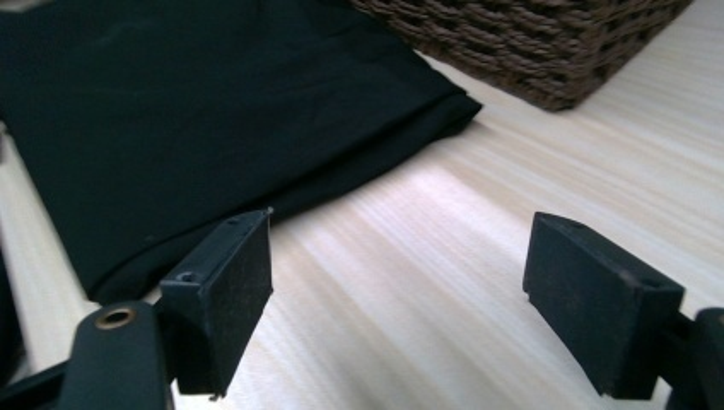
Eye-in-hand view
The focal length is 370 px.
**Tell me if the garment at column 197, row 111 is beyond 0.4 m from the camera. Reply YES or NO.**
NO

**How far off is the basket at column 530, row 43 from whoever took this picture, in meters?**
around 0.177 m

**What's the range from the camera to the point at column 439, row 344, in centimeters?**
around 12.6 cm

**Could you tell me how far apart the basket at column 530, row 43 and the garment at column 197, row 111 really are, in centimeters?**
around 16.2 cm

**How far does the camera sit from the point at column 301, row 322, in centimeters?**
around 13.7 cm

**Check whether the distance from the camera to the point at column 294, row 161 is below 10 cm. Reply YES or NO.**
NO

